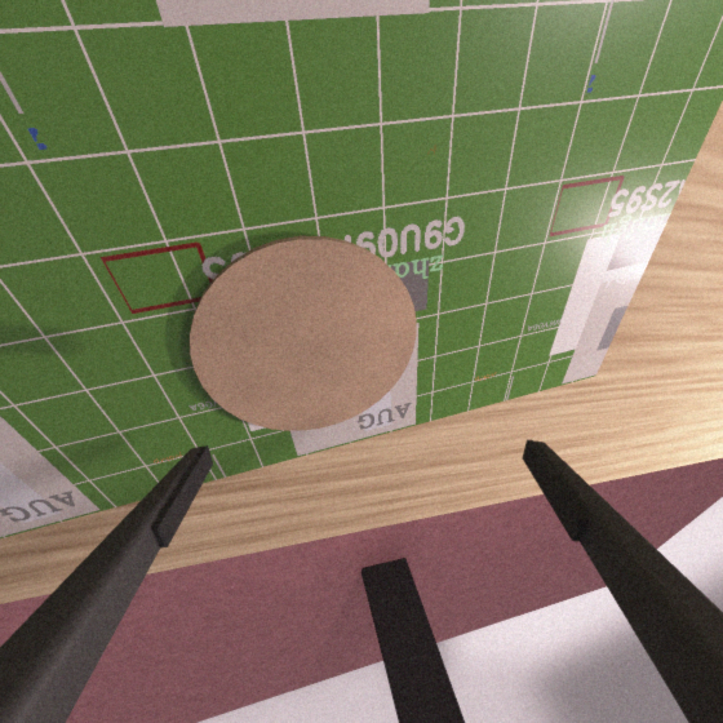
Please estimate how far the surface at (297, 456) lies ahead of the gripper tips along its pointing axis. Answer in a sentence.
The approach-axis offset between the TCP and the surface at (297, 456) is 5 centimeters.
Give me the fingertip distance to the coaster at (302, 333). Answer in a sentence.
From the fingertips, the distance to the coaster comes to 5 centimeters.
How much should the end effector move right or left, up or down, and forward or back to get to the surface at (57, 475)? Answer in a sentence.
The hand-frame displacement from the fingertips to the surface at (57, 475) is 14 centimeters left, 3 centimeters down and 2 centimeters forward.
